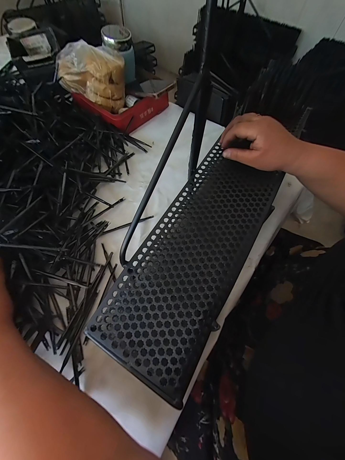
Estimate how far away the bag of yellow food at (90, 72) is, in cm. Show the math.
Edge pixels: (56, 56), (124, 90)
Physical size ~ 19.8 cm
Apparent size = sqrt((124 - 56)**2 + (90 - 56)**2) = 76 px
Focal length ~ 190 px
Distance from the camera = focal length * physical size / apparent size = 190 * 19.8 / 76 = 49.5 cm
